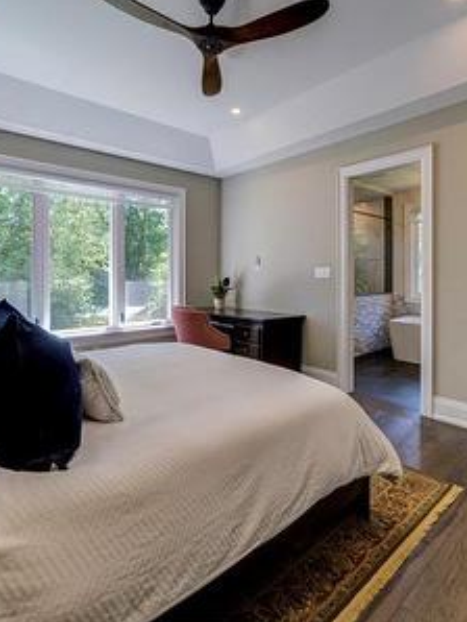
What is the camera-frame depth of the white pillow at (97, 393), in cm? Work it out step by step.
Opposite edges: (91, 358), (101, 423)
Physical span across the line of sight ≈ 23.1 cm
Span in pixels = √((101 − 91)² + (423 − 358)²) = 66 px
Focal length ≈ 380 px
Depth = focal length × physical span / span in pixels = 380 × 23.1 / 66 = 133.0 cm
